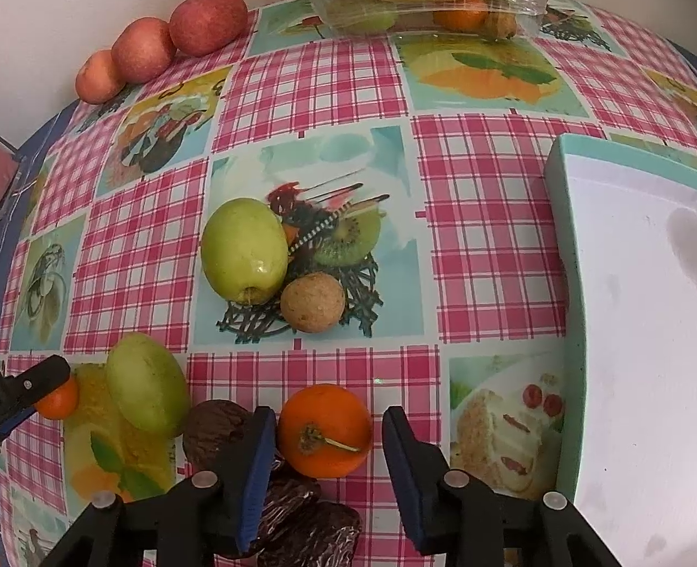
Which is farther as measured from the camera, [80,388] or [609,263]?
[80,388]

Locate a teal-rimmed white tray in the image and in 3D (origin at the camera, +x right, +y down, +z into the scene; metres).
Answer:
(563, 225), at (0.092, -0.027, 0.123)

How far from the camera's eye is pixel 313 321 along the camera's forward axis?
13.2 cm

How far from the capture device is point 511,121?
0.529 feet

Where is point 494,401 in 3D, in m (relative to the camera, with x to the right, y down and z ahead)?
(0.061, 0.047, 0.125)

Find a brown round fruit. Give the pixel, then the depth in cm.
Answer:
[313,301], 13.0 cm

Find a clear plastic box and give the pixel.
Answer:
[426,10]

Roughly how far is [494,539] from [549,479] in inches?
3.46

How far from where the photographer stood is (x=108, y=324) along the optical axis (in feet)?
0.58

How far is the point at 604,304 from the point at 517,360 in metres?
0.05

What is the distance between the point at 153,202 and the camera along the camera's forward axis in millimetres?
198

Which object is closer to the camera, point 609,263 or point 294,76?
point 609,263

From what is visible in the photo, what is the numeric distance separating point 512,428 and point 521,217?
0.10m

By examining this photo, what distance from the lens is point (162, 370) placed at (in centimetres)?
13.0

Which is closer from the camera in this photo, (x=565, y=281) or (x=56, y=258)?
(x=565, y=281)

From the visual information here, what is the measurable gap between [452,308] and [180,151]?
20.3 centimetres

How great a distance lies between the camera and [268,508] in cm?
10.5

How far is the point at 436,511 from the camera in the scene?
0.207 ft

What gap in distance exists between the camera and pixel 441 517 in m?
0.06

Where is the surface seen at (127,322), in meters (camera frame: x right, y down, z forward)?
(-0.133, 0.020, 0.173)
